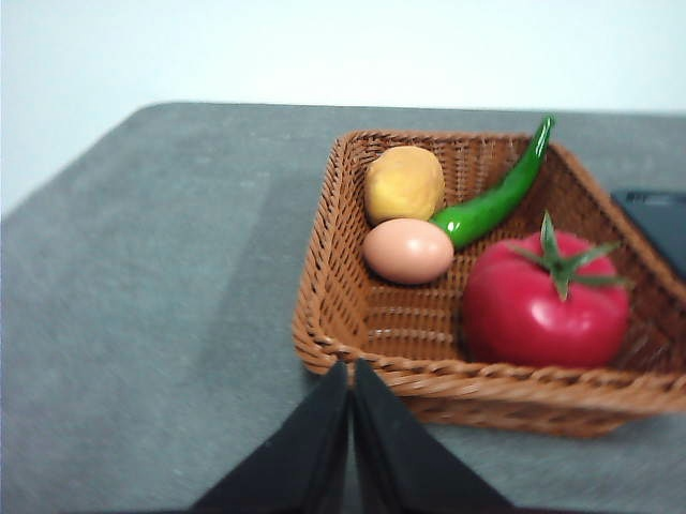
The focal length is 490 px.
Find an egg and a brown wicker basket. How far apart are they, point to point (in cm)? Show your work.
Egg: pixel (407, 251), depth ≈ 30.9 cm
Brown wicker basket: pixel (354, 312), depth ≈ 28.6 cm
Gap across the image ≈ 5.0 cm
Depth gap = 30.9 - 28.6 = 2.3 cm
Total distance = √(gap across the image² + depth gap²) = √(5.0² + 2.3²) = 5.5 cm
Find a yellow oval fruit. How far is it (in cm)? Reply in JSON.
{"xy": [403, 184], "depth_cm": 34.8}
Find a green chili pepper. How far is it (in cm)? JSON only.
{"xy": [498, 195], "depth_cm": 38.1}
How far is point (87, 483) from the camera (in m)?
0.219
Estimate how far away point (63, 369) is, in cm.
27.4
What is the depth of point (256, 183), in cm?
48.3
